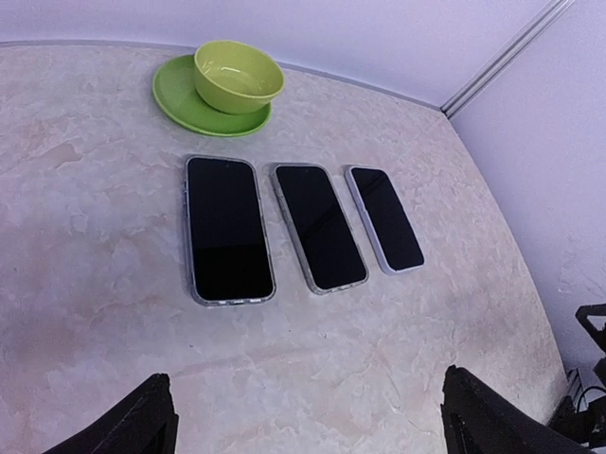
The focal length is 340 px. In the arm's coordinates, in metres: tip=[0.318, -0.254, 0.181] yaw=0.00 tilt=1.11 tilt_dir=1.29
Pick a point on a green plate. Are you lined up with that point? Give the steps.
Green plate: at (175, 94)
Where the gripper would land, going straight down: (198, 406)
Offset right in the image ≈ -0.081 m
Offset up in the image ≈ 0.315 m
Image right, in the arm's axes = (cos(yaw), sin(yaw)) = (cos(0.00), sin(0.00)) = (1.000, 0.000)
Image up, in the arm's axes = (-sin(yaw), cos(yaw)) = (0.000, 1.000)
Move = offset right × image right + offset up × image up = -0.081 × (1.000, 0.000) + 0.315 × (0.000, 1.000) = (-0.081, 0.315) m
New position = tip + move = (0.318, -0.254) + (-0.081, 0.315) = (0.237, 0.061) m
Length of the move = √((-0.081)² + 0.315²) = 0.325 m
Lined up (within 0.02 m)? 0.325 ≥ 0.02, so no
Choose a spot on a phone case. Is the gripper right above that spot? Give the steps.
Phone case: at (276, 165)
Where the gripper would land, going straight down: (198, 406)
Offset right in the image ≈ 0.053 m
Offset up in the image ≈ 0.249 m
Image right, in the arm's axes = (cos(yaw), sin(yaw)) = (cos(0.00), sin(0.00)) = (1.000, 0.000)
Image up, in the arm's axes = (-sin(yaw), cos(yaw)) = (0.000, 1.000)
Move = offset right × image right + offset up × image up = 0.053 × (1.000, 0.000) + 0.249 × (0.000, 1.000) = (0.053, 0.249) m
New position = tip + move = (0.318, -0.254) + (0.053, 0.249) = (0.371, -0.005) m
Length of the move = √(0.053² + 0.249²) = 0.255 m
Lined up (within 0.02 m)? 0.255 ≥ 0.02, so no
